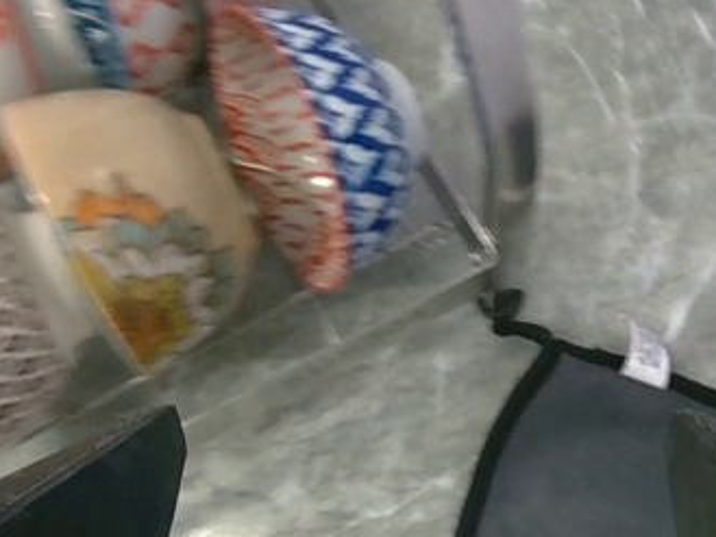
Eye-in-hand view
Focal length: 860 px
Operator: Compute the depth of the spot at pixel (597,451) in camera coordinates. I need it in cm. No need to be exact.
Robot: 37
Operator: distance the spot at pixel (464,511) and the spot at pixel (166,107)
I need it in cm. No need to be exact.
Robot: 21
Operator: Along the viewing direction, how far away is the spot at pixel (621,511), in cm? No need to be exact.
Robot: 36
